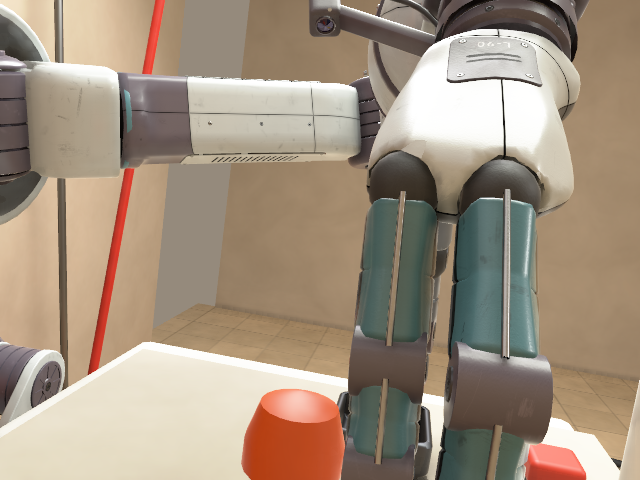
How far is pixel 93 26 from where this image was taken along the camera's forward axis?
2.102m

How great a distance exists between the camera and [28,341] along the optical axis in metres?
2.006

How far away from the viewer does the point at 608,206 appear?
3839 mm

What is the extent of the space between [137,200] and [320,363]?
1.497 m

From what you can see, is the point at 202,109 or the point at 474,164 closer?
the point at 474,164

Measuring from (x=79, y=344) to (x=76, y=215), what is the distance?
55.8 cm

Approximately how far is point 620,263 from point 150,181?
10.284 feet

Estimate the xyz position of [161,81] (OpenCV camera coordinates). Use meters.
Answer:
(-0.169, -0.169, 0.600)

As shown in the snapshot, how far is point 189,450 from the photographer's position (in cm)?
55.2

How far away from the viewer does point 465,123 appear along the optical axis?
0.180 meters

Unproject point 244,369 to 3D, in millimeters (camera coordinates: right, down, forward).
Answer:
(-105, 180, 783)

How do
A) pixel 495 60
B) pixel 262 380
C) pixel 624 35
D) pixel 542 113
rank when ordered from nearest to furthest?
pixel 542 113 < pixel 495 60 < pixel 262 380 < pixel 624 35

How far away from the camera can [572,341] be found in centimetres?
396.9

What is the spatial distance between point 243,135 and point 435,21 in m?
0.369

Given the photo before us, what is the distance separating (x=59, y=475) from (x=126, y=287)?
2.299 meters

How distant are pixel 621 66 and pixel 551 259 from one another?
1360 millimetres

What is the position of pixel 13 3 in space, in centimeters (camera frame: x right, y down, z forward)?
(-92.2, -71.1, 169.0)

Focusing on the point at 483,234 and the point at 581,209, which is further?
the point at 581,209

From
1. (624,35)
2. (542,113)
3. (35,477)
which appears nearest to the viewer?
(542,113)

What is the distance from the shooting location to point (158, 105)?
1.959 ft

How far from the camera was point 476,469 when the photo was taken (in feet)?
0.445

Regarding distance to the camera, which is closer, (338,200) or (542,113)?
(542,113)

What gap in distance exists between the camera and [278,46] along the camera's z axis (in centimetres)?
408.8
